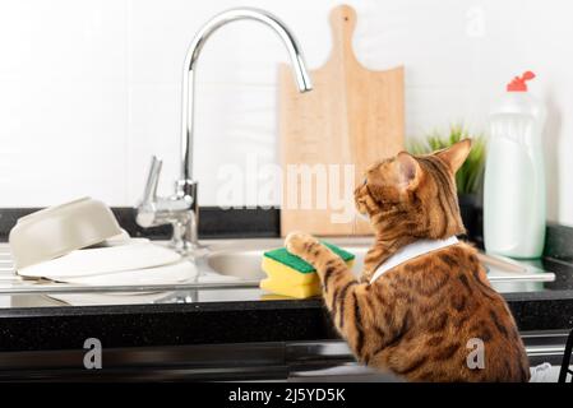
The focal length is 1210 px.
Which has the larger distance to the camera, the yellow and green sponge or the dish soap bottle? Reply in plain English. Given the yellow and green sponge and the dish soap bottle, the farther one from the lens is the dish soap bottle.
What is the longest measurement of the dish soap bottle (m)? Reply in plain English. The estimate for the length of the dish soap bottle is 0.26 m.
Figure out the length of the chrome faucet. (Unit: m) Reply in plain English. The object referred to as the chrome faucet is roughly 0.34 m long.
In the real world, how long is the white bowl (m)? Reply in plain English. The estimated length of the white bowl is 0.14 m.
Please work out how wide the chrome faucet is. (Unit: m) Reply in plain English. The estimated width of the chrome faucet is 0.19 m.
